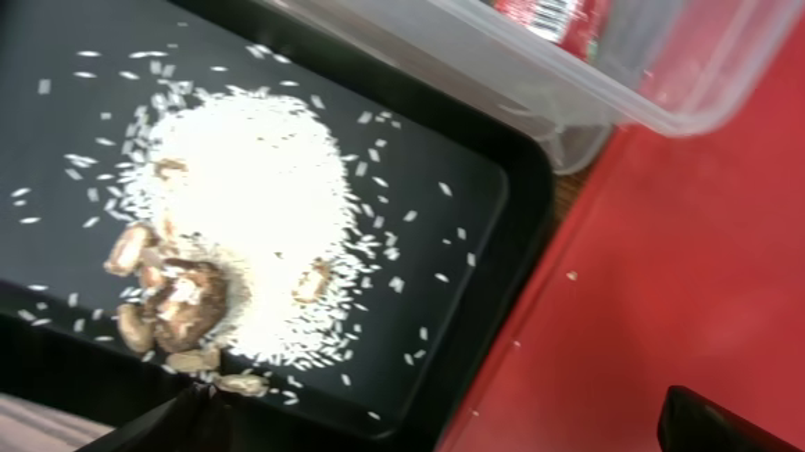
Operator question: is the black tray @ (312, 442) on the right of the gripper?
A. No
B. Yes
A. No

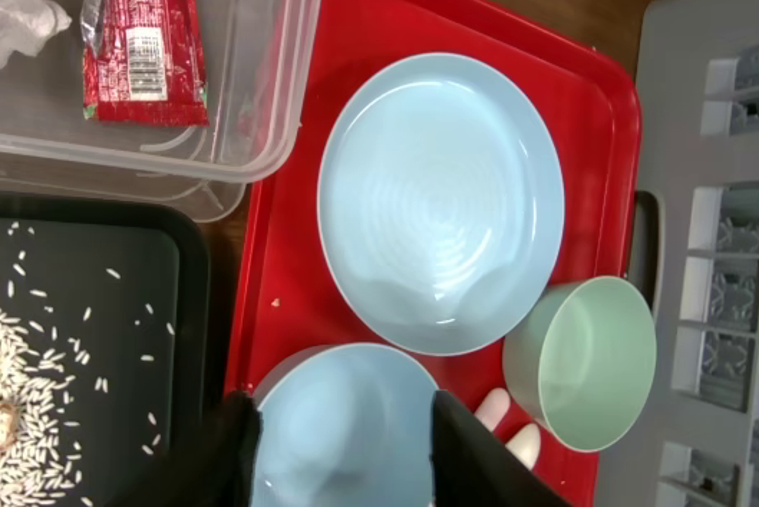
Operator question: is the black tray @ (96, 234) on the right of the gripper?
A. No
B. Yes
A. No

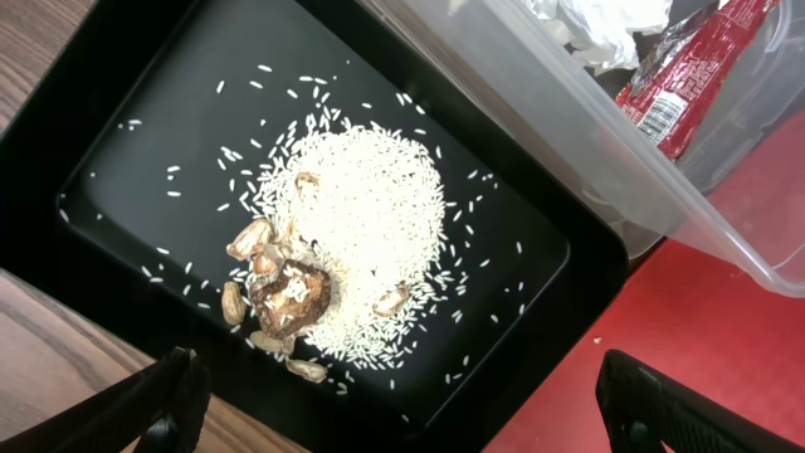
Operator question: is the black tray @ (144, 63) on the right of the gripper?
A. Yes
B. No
B. No

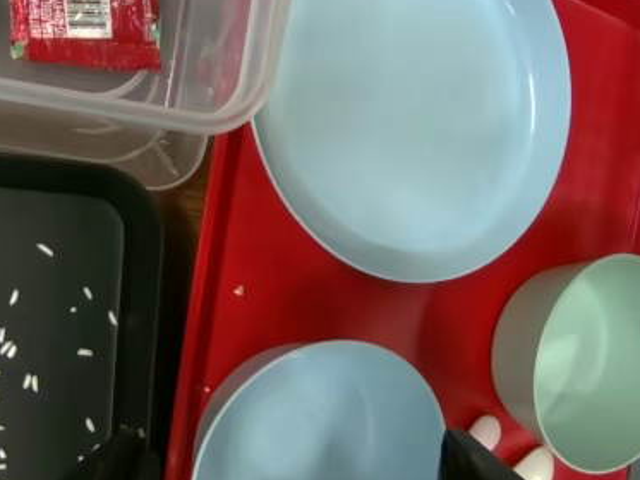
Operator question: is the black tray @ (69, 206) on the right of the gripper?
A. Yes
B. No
B. No

